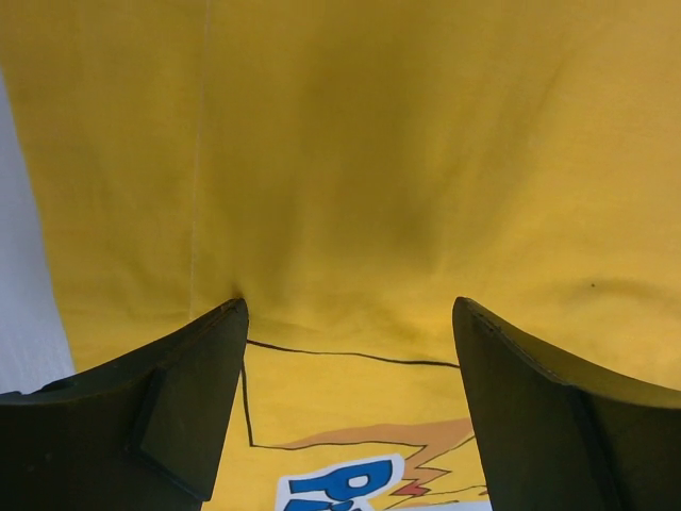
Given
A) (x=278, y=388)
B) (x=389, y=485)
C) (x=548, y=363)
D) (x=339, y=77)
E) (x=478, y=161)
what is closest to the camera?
(x=548, y=363)

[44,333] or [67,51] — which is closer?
[67,51]

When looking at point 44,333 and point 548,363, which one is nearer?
point 548,363

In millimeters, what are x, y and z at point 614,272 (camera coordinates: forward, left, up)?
(177, -116, -7)

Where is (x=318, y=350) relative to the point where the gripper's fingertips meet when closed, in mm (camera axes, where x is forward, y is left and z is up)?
(30, 13, -22)

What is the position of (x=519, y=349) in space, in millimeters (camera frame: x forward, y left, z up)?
(95, -40, -21)

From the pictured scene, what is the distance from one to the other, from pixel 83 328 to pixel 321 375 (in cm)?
9.8

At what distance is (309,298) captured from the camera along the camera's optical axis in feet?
0.518

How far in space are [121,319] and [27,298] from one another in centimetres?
3.0

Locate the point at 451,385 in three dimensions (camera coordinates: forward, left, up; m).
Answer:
(0.215, -0.055, -0.067)

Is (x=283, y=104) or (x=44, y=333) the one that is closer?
(x=283, y=104)

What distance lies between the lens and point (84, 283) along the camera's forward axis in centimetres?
13.7

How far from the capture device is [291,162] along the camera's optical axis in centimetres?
12.1

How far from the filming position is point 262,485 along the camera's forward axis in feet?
0.837

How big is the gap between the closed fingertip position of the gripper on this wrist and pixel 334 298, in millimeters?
12

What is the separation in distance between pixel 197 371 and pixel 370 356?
3.88 inches

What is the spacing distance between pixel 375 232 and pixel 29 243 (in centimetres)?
10.8

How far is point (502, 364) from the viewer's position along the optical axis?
0.327 feet

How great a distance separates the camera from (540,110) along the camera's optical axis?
4.86 inches

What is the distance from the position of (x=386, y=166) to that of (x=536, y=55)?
0.166 feet

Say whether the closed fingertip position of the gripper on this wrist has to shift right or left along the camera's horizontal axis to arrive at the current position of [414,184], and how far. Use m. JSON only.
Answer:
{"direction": "right", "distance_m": 0.021}

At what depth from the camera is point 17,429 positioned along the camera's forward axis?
4.9cm

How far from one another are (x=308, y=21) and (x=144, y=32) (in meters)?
0.038

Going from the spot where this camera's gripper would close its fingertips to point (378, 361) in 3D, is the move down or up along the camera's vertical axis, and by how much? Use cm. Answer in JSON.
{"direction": "down", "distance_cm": 2.9}

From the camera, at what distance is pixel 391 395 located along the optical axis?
0.693 feet

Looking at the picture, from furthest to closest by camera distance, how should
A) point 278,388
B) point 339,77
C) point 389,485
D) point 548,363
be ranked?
1. point 389,485
2. point 278,388
3. point 339,77
4. point 548,363

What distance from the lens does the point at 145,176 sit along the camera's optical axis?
117 millimetres
